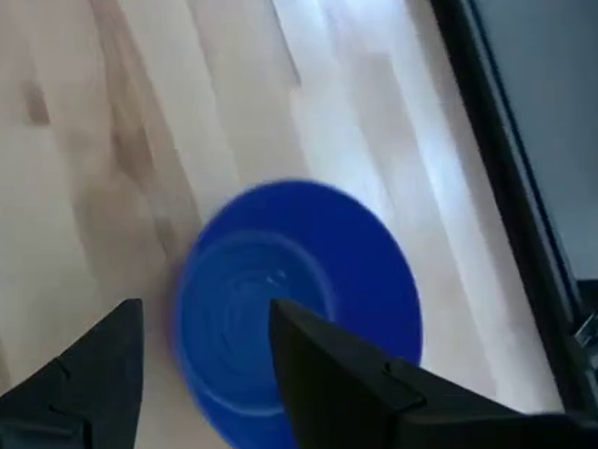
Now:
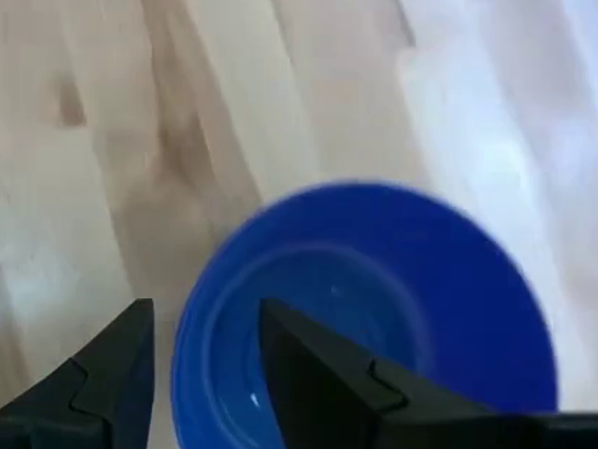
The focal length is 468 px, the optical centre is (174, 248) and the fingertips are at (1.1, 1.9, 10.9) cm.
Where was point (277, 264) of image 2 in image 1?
[231, 248]
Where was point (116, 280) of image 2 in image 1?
[77, 259]
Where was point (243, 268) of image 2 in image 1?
[204, 252]
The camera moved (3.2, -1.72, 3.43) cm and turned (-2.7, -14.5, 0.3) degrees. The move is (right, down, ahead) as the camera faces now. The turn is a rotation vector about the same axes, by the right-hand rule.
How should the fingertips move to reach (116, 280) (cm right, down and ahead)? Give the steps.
Match in image 1: (77, 259)
Lens distortion: small
With the camera's turn undone = (77, 259) rotated by (2.7, 14.5, -0.3) degrees = (197, 237)
Disparity in x = 197 − 116 = 81 px
Pixels from centre = 197 − 174 = 23 px
Depth = (focal length × move right − pixels from centre × move ahead) / disparity = (468 × 3.2 − 23 × 3.43) / 81 = (1497.6 − 78.89) / 81 = 1418.71 / 81 = 17.5 cm
Right of the camera = (x − centre x) × depth / focal length = (116 − 174) × 17.5 / 468 = -2.2 cm
Down from the camera = (y − centre y) × depth / focal length = (280 − 248) × 17.5 / 468 = 1.2 cm
Offset = (right, down, depth) − fingertips = (-2.2, 1.2, 17.5) − (1.1, 1.9, 10.9) = (-3.3, -0.7, 6.6) cm
Between the fingers? no
